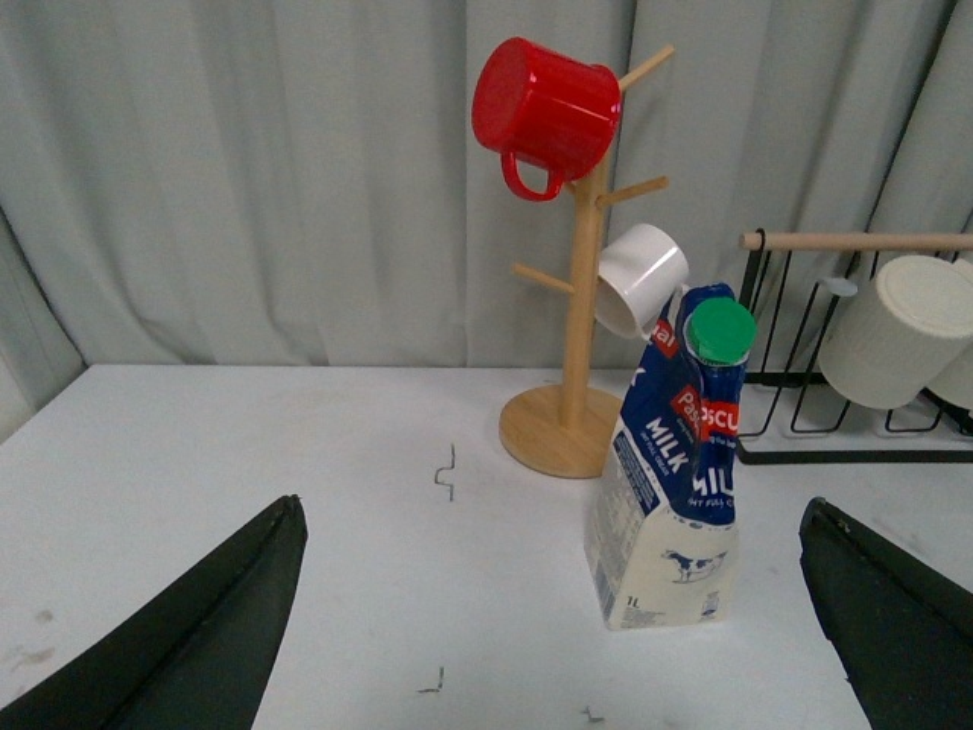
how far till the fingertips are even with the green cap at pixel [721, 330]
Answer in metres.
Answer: Roughly 0.175 m.
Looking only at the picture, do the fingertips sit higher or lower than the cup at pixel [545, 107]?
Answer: In the picture, the fingertips appear lower than the cup at pixel [545, 107].
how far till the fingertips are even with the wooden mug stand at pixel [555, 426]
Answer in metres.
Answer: Roughly 0.359 m.
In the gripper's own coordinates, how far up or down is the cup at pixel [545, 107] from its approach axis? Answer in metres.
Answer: The up/down move of the end effector in its own frame that lines it up with the cup at pixel [545, 107] is 0.028 m up.
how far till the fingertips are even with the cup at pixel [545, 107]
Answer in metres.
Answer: Roughly 0.307 m.
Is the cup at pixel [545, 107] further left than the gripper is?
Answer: no
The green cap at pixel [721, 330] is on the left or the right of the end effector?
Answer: Should be right.
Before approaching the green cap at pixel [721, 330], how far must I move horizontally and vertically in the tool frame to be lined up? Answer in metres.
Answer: The sideways and vertical offset from the gripper's axis to the green cap at pixel [721, 330] is 0.100 m to the right and 0.053 m down.
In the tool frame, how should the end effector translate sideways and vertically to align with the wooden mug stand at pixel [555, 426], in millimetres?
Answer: The gripper should go 52 mm to the right and 235 mm down.
